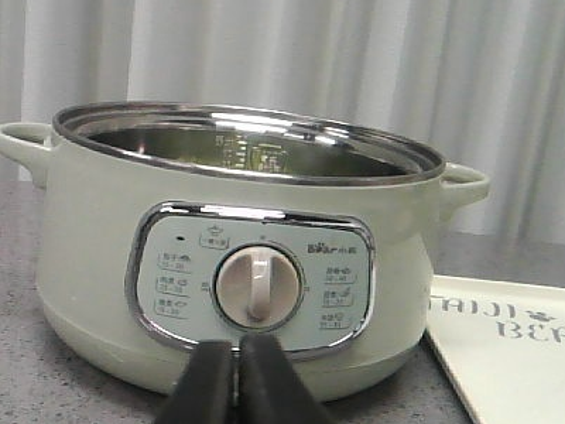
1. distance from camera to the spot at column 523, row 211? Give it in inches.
about 33.2 in
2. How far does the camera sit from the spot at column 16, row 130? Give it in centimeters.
about 42.2 cm
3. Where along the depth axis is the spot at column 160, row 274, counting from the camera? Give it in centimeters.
about 32.6 cm
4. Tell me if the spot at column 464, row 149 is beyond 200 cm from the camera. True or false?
false
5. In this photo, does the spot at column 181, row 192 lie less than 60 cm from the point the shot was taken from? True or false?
true
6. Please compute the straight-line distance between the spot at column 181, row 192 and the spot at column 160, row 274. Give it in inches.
about 1.6 in
